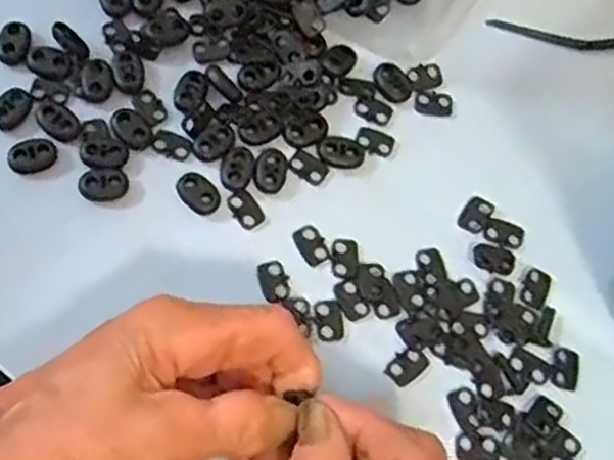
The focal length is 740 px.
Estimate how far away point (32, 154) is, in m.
0.333
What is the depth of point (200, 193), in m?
0.334
